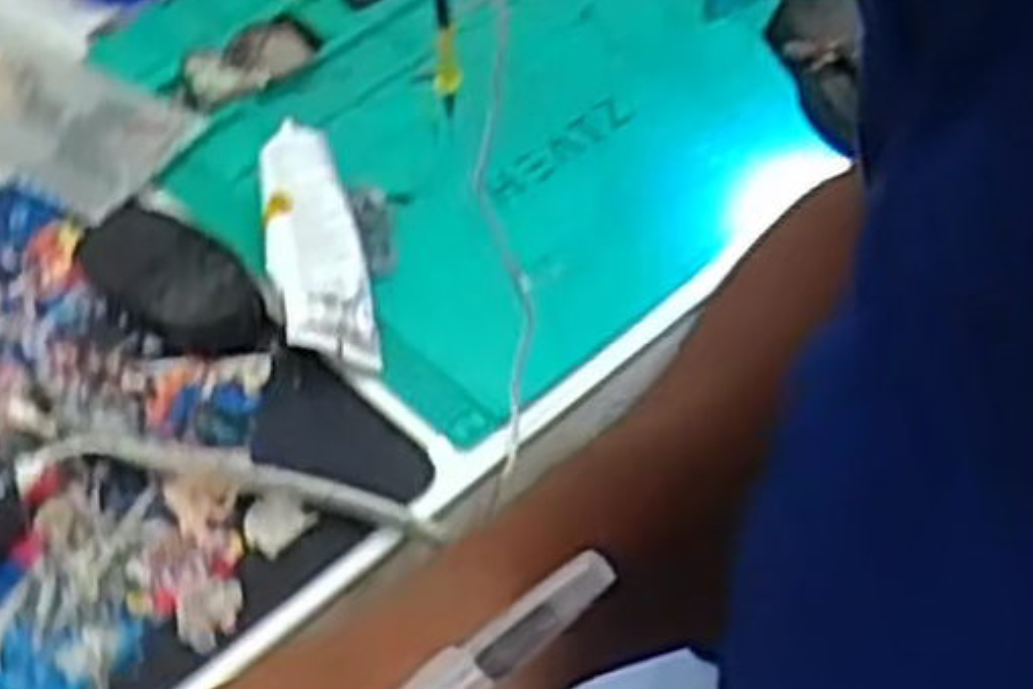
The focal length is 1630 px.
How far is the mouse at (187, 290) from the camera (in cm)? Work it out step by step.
Edge pixels: (93, 224), (265, 348)
Actual size ≈ 10.8 cm
Size in pixels = sqrt((265 - 93)^2 + (348 - 224)^2) = 212 px
Distance from the camera = focal length * actual size / size in pixels = 1630 * 10.8 / 212 = 83.0 cm
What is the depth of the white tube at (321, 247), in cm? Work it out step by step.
Edge pixels: (283, 121), (349, 369)
Actual size ≈ 13.4 cm
Size in pixels = sqrt((349 - 283)^2 + (369 - 121)^2) = 257 px
Distance from the camera = focal length * actual size / size in pixels = 1630 * 13.4 / 257 = 85.0 cm
